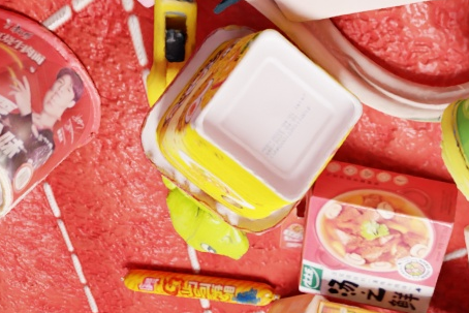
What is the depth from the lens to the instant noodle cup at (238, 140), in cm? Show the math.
Opposite edges: (305, 55), (192, 196)
True size across the view ≈ 11.4 cm
Size in pixels = sqrt((305 - 192)^2 + (196 - 55)^2) = 181 px
Focal length ≈ 950 px
Distance from the camera = focal length * true size / size in pixels = 950 * 11.4 / 181 = 59.8 cm
